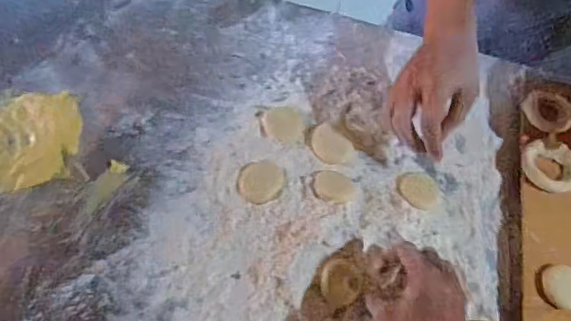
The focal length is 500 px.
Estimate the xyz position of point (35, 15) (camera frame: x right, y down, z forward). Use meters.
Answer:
(-0.325, -0.189, 0.666)

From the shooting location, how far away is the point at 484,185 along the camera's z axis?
596mm

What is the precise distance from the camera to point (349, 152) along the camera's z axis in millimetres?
604

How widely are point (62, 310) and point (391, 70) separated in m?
0.473

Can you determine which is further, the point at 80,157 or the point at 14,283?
the point at 80,157

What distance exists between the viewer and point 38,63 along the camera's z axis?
632 mm

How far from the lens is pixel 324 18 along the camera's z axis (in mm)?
713

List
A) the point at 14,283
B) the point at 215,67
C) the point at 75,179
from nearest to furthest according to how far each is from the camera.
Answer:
the point at 14,283
the point at 75,179
the point at 215,67

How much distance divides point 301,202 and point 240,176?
7.8cm

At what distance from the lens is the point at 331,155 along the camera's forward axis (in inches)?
23.60

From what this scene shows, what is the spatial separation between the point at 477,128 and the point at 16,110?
1.829ft

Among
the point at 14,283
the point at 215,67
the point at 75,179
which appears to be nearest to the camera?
the point at 14,283

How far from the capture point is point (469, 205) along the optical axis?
0.584 meters

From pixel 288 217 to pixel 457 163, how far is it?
0.742ft

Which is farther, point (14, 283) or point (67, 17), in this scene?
point (67, 17)

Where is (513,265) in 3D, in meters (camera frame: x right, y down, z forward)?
(0.247, 0.114, 0.538)

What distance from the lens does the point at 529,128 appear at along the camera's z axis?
0.609 meters

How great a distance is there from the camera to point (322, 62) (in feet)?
2.188

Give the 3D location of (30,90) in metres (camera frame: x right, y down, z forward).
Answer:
(-0.307, -0.085, 0.617)

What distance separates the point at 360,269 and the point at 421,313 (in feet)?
0.344

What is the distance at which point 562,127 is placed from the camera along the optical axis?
23.54 inches

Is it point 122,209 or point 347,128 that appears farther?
point 347,128

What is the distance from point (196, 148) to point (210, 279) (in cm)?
15.7
